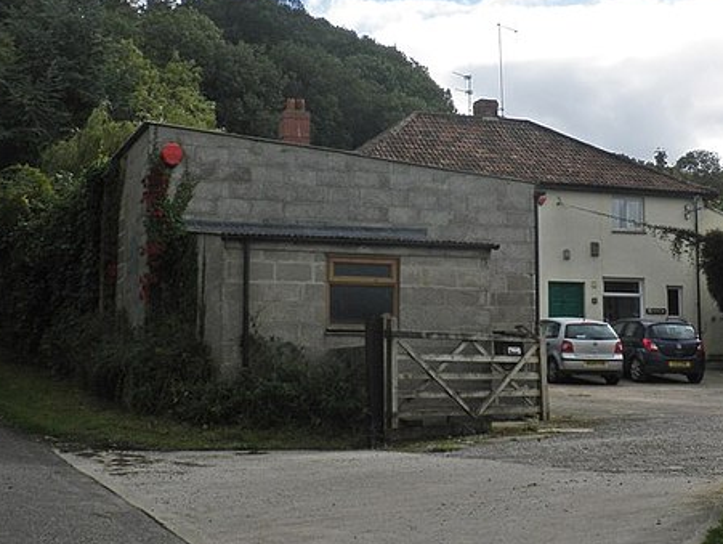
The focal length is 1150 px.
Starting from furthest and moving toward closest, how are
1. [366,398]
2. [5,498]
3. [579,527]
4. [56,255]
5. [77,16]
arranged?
[77,16]
[56,255]
[366,398]
[5,498]
[579,527]

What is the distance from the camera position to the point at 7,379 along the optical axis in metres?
24.9

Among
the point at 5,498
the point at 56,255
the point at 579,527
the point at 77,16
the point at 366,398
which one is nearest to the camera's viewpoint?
the point at 579,527

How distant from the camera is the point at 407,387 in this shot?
51.8 feet

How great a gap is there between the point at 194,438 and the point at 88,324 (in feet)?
26.9

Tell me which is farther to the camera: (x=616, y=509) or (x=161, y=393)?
(x=161, y=393)

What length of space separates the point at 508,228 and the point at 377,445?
832cm

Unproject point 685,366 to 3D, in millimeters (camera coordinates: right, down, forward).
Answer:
(7665, 2244, 26789)

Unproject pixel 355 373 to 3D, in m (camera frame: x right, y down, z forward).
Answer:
(-0.08, 1.40, 15.95)

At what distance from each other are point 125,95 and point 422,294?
27.1 m

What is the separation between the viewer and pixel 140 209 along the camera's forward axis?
21.0 meters

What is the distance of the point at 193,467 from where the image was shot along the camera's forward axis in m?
13.3

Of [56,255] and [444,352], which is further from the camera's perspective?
[56,255]

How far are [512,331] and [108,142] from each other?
18.2 meters

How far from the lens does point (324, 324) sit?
17291 mm

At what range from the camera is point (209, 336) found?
17.5 metres

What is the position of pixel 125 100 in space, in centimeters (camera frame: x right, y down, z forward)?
(-850, -621, 4210)

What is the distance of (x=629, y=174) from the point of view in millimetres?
36250

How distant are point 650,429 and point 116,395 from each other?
29.0 feet

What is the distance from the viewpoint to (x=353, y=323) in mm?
17419

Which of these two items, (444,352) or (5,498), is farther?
(444,352)

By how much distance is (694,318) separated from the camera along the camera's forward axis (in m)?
35.7

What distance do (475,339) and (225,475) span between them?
5062 mm
